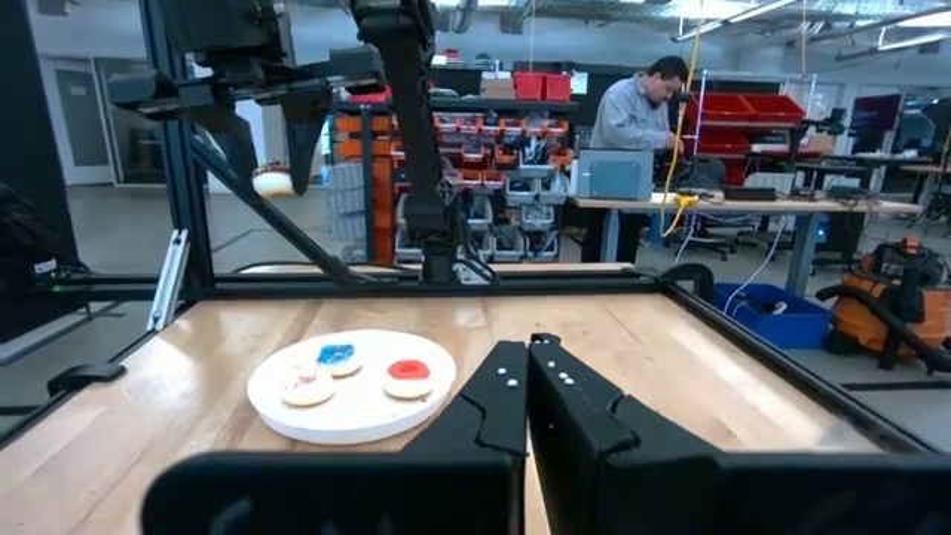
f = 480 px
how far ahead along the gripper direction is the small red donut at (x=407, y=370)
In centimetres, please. Roughly 31 cm
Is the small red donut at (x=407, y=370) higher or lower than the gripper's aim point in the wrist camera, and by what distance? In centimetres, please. Down: 20 cm
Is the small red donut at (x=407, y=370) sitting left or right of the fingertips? Left
